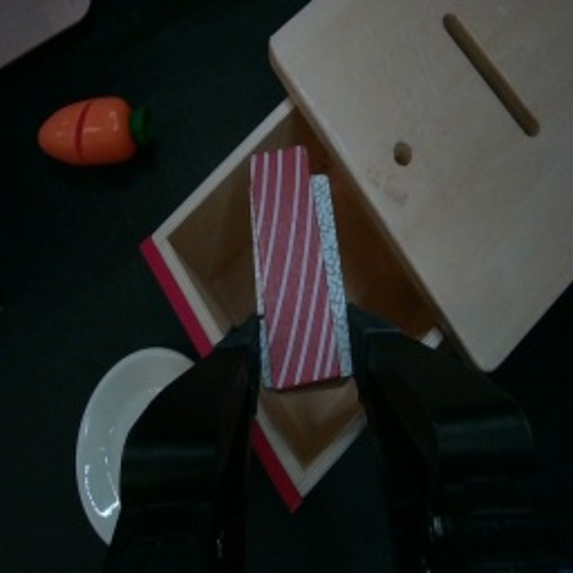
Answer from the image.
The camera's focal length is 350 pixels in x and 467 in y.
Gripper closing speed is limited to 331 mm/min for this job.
Operator: At what distance from the camera does the point at (x=404, y=305) appear? In mm, please.
Robot: 239 mm
Operator: what is distance of the point at (x=448, y=146) to the camera
In mm, please.
Robot: 153 mm
Operator: Judging by depth only, is the point at (x=305, y=79) nearer to the viewer than the point at (x=139, y=477)? Return a boolean.
Robot: False
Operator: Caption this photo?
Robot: A gripper holds a striped red-and-white block above a partly open wooden box.
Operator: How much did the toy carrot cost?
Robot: I can't tell the toy carrot's price from a photo.
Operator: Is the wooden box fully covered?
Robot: No, its inside is partly exposed.
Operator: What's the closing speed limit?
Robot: The gripper's closing speed limit is 331 mm/min.
Operator: Give me the direct distance from the point at (x=448, y=146) to the point at (x=184, y=310). In mm, please.
Robot: 128 mm
